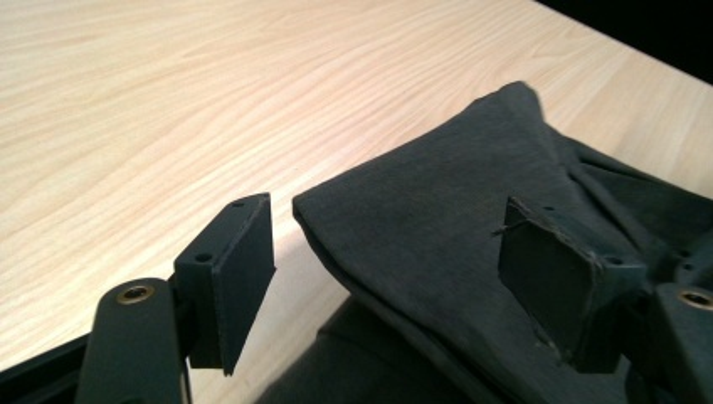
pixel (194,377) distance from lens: 14.5 cm.
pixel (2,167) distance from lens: 18.9 cm.
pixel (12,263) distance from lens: 16.1 cm.
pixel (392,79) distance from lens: 29.7 cm.
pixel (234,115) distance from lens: 24.2 cm.
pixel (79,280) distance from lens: 16.1 cm.
